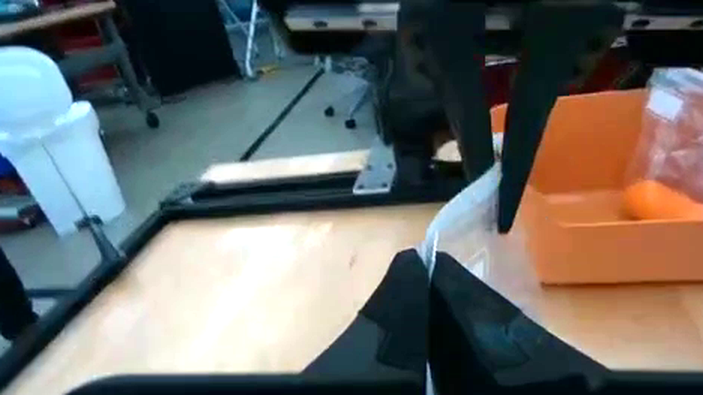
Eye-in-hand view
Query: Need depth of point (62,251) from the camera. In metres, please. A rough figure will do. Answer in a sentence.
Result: Measured from the camera, point (62,251) is 2.4 m away.
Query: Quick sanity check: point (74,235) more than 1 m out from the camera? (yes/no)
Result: yes
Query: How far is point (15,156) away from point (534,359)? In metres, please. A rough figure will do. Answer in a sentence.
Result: Measured point to point, point (15,156) and point (534,359) are 2.8 m apart.
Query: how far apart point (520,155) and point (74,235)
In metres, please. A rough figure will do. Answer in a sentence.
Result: The distance from point (520,155) to point (74,235) is 2.8 m.
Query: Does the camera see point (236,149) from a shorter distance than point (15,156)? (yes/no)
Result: no
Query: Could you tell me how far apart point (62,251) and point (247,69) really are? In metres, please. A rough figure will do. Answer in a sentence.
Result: Measured in 3D, the distance from point (62,251) to point (247,69) is 2.7 m.
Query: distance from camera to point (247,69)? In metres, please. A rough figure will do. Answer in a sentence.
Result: Point (247,69) has a depth from the camera of 4.6 m.
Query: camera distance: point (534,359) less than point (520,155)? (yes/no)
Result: yes
